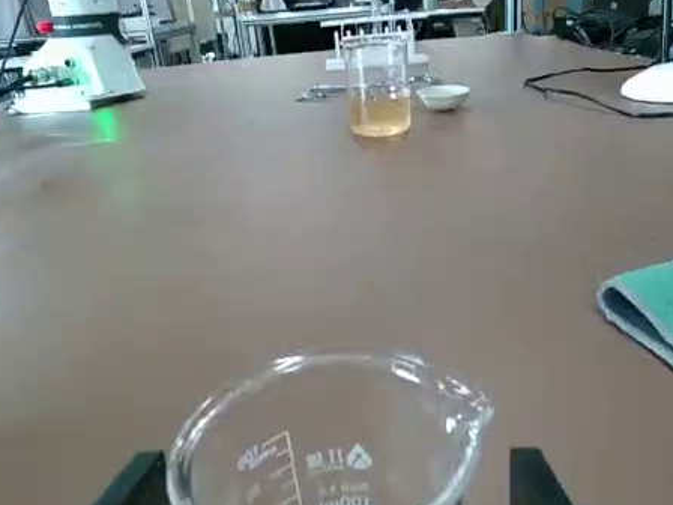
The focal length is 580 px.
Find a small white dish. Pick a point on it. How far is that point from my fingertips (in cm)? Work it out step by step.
Where the fingertips would meet: pixel (344, 451), depth ≈ 15.6 cm
Small white dish: pixel (442, 98), depth ≈ 72.0 cm
Forward = object depth − fingertip depth = 72.0 − 15.6 = 56.4 cm
Right of the fingertips ≈ 9.1 cm
Down from the fingertips ≈ -23.9 cm
Distance = √(forward² + right² + down²) = √(56.4² + 9.1² + (-23.9)²) = 61.9 cm
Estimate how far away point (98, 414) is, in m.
0.237
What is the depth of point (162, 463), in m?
0.135
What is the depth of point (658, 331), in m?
0.251
